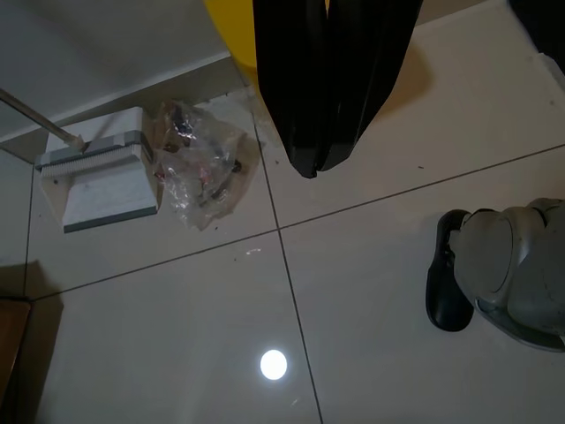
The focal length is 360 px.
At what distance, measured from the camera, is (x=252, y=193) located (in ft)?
2.29

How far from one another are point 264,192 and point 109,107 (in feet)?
1.26

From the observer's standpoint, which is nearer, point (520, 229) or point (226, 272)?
point (520, 229)

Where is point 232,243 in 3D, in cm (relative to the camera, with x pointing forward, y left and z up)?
(68.7, 9.6, -6.8)

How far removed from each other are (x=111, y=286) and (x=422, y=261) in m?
0.58

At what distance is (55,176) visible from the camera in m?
0.73

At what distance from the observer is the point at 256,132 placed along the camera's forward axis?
73.2cm

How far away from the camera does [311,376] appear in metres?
0.60

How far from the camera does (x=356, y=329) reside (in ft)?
1.98

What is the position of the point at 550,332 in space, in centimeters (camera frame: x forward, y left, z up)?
(25.9, -19.4, -9.0)

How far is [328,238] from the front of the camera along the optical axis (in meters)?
0.65

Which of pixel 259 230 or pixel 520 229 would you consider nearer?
pixel 520 229

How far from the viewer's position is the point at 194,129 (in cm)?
72.8

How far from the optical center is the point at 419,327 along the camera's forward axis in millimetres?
593

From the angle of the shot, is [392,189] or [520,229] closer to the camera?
[520,229]

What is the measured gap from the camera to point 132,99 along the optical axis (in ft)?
2.44

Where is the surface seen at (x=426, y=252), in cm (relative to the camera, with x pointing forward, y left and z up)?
(61.9, -25.0, -7.7)

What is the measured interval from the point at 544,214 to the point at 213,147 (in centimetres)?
56.7

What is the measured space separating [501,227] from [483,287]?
0.05 meters

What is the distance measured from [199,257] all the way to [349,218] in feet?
0.96

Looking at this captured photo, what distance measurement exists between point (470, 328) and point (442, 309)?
0.207 ft
